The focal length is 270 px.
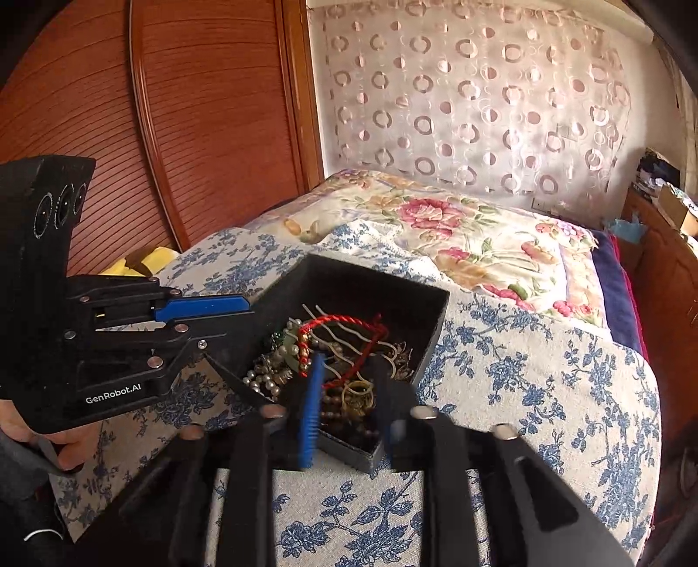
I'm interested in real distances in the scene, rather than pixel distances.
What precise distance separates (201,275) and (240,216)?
0.799 m

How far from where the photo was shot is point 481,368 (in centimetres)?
19.6

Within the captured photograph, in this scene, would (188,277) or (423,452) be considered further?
(188,277)

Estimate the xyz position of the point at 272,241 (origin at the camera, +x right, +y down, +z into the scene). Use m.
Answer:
(-0.111, -0.077, 0.378)

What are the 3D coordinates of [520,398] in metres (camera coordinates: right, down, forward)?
(0.136, 0.082, 0.168)

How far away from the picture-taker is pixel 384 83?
1507mm

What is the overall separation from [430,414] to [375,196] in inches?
47.78

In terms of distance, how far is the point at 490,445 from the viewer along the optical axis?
6.2cm

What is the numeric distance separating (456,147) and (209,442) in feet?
6.711

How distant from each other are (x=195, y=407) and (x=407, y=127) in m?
2.071

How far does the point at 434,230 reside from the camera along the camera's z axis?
925 mm

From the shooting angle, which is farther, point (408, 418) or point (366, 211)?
point (366, 211)

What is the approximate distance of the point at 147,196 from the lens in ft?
2.182

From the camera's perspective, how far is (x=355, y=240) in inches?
32.70

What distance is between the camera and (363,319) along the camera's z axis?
23.1 cm

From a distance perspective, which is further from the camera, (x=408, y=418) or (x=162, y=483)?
(x=408, y=418)

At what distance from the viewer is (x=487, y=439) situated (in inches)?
2.54

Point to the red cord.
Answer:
[344, 322]
